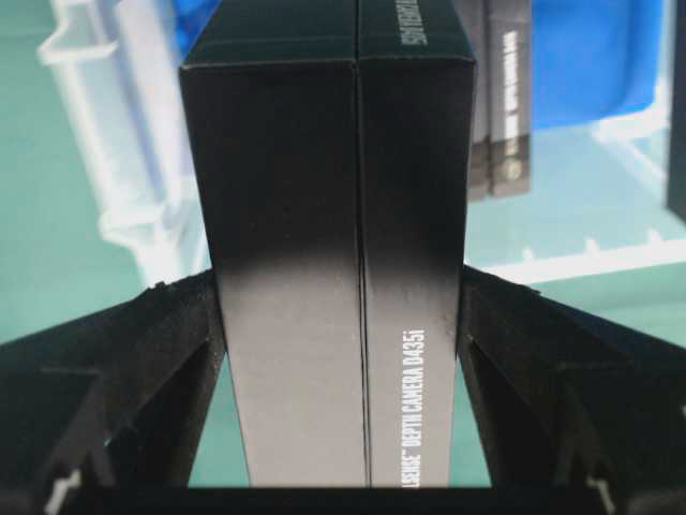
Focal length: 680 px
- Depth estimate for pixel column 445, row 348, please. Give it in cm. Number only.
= 14.6
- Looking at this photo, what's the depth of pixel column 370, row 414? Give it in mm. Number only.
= 157
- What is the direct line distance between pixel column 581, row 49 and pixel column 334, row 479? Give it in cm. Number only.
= 33.7
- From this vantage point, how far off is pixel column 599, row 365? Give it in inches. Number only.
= 3.8
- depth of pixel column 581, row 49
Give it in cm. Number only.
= 41.1
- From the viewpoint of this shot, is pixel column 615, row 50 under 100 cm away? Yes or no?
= yes
